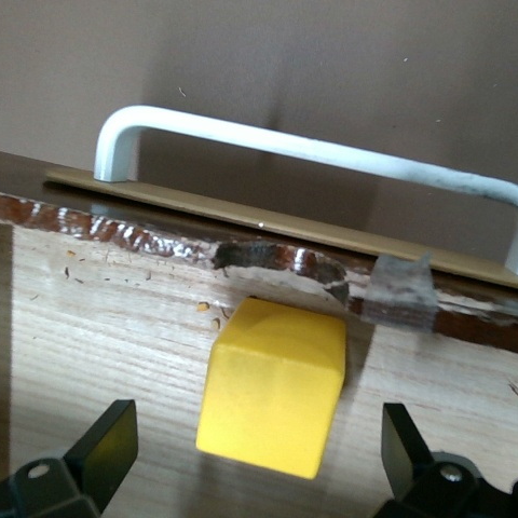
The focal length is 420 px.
Aligning the TCP with the handle at x=123, y=126 requires a shift to the left.
In the wrist camera view, aligning the jaws with the small yellow block at x=277, y=362 takes a move of 0.6 cm right and 2.5 cm up.
